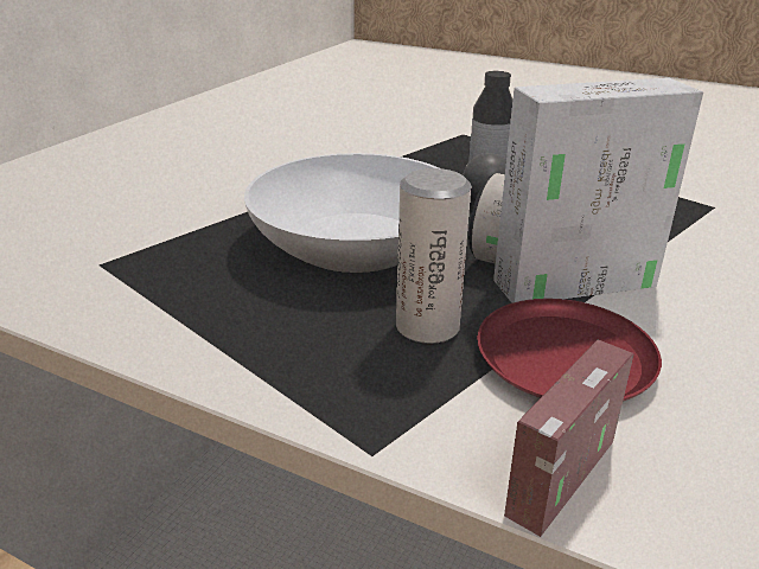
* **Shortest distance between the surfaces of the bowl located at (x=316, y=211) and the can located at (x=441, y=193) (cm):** 3.7 cm
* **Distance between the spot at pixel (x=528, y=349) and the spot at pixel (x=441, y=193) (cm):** 15.0 cm
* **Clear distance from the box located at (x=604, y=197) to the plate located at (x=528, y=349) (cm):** 1.3 cm
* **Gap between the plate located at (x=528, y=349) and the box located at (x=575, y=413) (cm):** 1.0 cm
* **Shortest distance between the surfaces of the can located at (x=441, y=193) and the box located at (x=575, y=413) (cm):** 12.9 cm
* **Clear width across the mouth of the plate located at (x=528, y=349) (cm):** 13.5 cm
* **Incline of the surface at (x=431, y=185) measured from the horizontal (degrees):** 1°
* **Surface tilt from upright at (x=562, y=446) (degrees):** 1°
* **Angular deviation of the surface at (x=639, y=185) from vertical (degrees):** 0°
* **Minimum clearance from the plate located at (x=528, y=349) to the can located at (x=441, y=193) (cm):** 1.7 cm
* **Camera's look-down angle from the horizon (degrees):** 30°
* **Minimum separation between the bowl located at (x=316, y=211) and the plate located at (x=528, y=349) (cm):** 9.3 cm
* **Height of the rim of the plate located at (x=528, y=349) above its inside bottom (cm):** 1.1 cm
